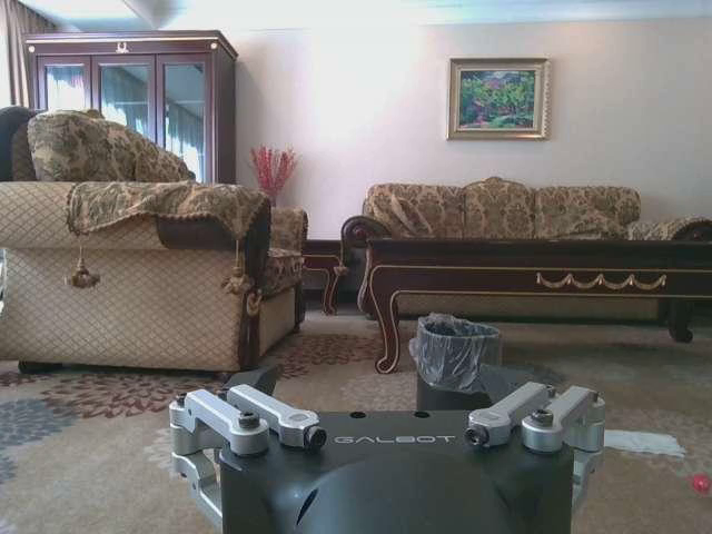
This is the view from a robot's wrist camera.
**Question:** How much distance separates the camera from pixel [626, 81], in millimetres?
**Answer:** Depth: 3484 millimetres.

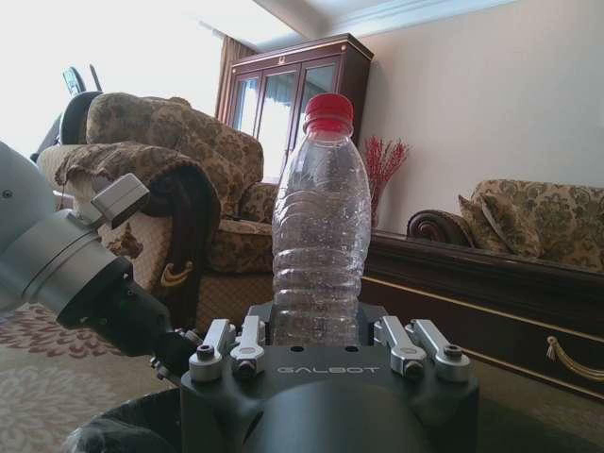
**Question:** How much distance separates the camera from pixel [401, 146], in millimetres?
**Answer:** Depth: 3083 millimetres.

